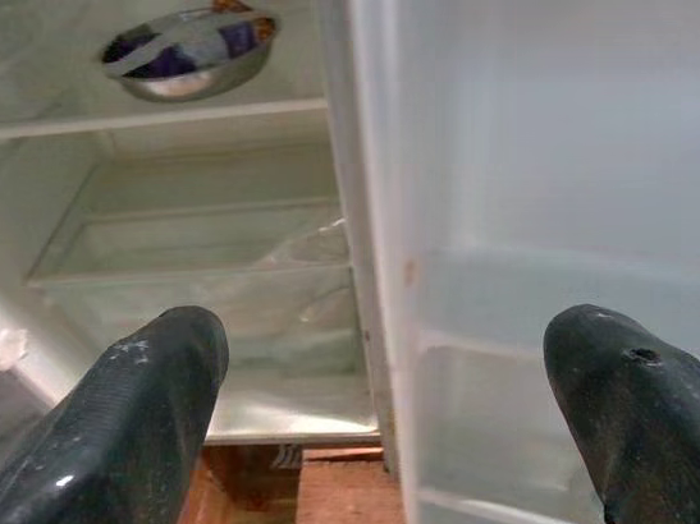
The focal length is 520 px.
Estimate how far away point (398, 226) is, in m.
0.236
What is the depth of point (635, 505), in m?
0.072
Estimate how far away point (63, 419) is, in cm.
6.1
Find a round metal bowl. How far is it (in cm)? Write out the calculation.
Location: (206, 82)
Endpoints: (134, 95), (269, 51)
Apparent span = sqrt((269 - 134)**2 + (95 - 51)**2) = 142 px
Actual span ~ 12.2 cm
Distance = focal length * actual span / apparent span = 520 * 12.2 / 142 = 44.7 cm
